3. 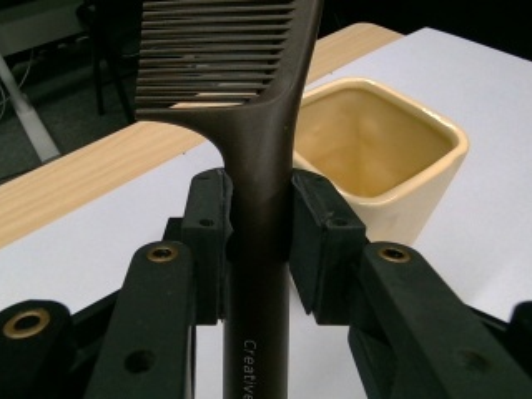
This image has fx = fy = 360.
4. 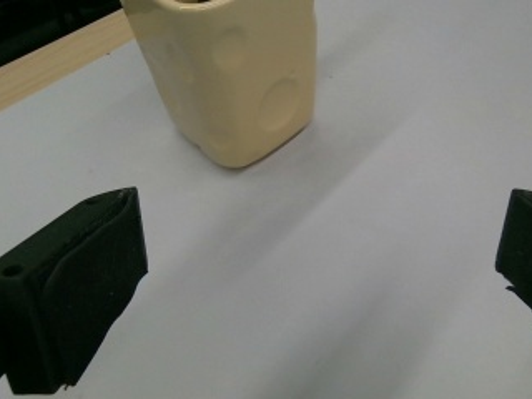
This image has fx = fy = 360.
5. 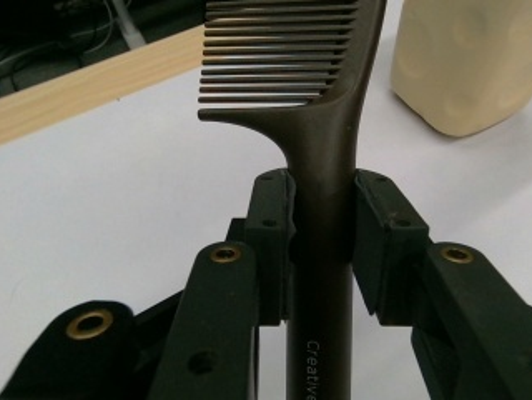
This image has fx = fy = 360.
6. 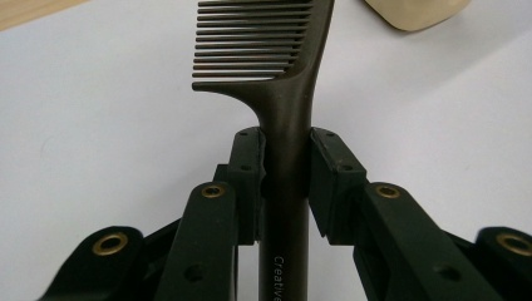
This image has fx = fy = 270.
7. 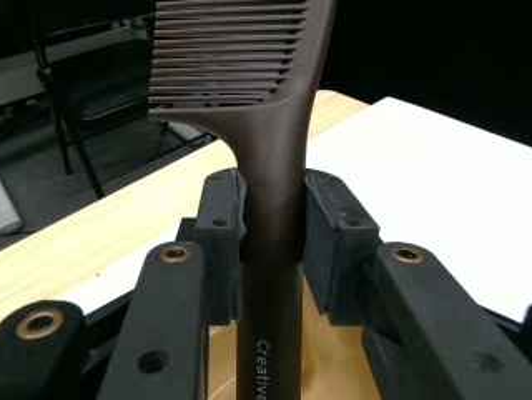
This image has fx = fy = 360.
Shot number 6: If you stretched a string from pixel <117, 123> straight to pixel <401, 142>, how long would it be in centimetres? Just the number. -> 20
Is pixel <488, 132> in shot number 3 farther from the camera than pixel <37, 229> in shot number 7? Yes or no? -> no
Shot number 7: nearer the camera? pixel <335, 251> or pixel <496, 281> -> pixel <335, 251>
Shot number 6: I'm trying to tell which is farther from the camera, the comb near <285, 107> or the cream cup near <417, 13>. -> cream cup
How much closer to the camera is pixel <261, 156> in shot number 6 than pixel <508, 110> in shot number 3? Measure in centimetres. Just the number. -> 30
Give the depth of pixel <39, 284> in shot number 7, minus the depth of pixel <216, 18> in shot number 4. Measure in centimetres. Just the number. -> 13
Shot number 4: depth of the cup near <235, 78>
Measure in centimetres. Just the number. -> 18
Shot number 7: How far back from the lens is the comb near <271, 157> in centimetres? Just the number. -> 10
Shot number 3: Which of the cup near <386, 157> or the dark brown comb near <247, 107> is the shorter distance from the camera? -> dark brown comb
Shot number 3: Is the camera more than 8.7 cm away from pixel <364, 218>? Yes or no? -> yes
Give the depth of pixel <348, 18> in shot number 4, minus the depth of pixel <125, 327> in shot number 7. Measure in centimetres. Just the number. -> 27
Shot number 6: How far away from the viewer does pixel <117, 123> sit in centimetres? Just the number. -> 19
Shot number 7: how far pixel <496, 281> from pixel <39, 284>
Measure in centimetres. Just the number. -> 34
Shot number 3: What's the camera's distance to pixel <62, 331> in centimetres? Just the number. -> 6
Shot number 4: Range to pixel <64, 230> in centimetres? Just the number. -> 7
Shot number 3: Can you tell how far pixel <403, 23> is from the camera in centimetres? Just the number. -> 126
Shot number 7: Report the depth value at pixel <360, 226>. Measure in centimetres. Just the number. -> 8
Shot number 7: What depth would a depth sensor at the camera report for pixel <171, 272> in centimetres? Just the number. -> 7
